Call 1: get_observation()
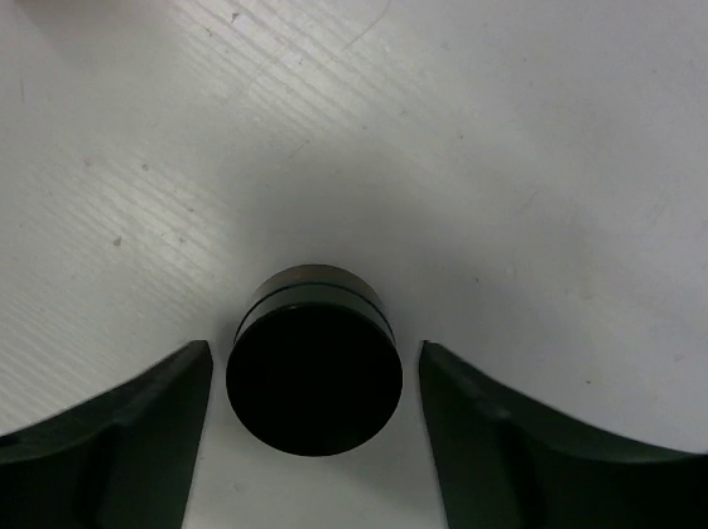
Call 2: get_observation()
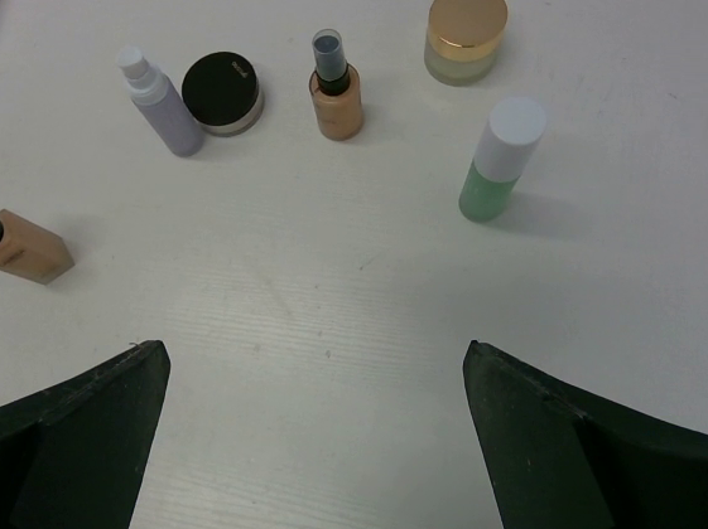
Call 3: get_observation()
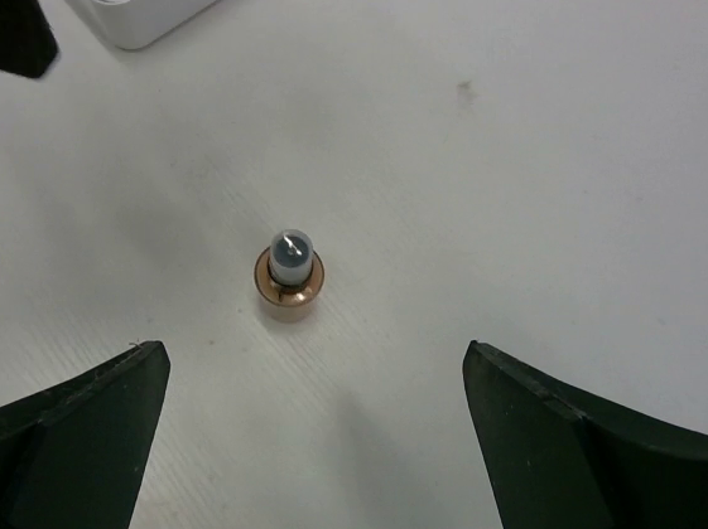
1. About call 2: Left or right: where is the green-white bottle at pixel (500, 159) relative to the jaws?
Hmm, right.
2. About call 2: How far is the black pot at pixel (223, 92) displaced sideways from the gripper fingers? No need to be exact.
Roughly 73 millimeters to the left.
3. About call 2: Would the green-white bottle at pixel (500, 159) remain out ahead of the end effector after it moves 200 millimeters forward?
no
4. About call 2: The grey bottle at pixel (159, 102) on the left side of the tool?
yes
